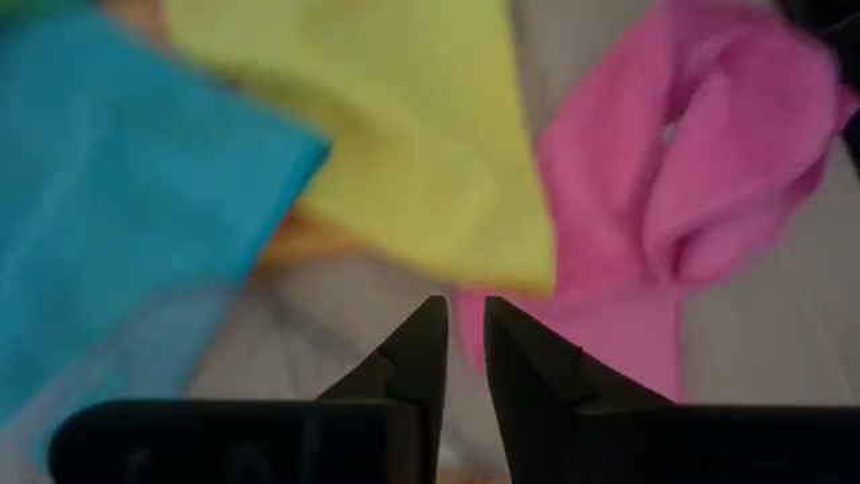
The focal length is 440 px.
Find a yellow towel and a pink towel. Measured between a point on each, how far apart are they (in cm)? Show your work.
Yellow towel: pixel (390, 69), depth: about 20.5 cm
Pink towel: pixel (688, 139), depth: about 21.3 cm
Gap in the image plane: about 14.9 cm
Depth gap = 21.3 - 20.5 = 0.8 cm
Total distance = sqrt(gap in the image plane^2 + depth gap^2) = sqrt(14.9^2 + 0.8^2) = 14.9 cm
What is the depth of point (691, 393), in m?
0.229
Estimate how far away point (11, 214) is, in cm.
18.1
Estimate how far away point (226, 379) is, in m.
0.216
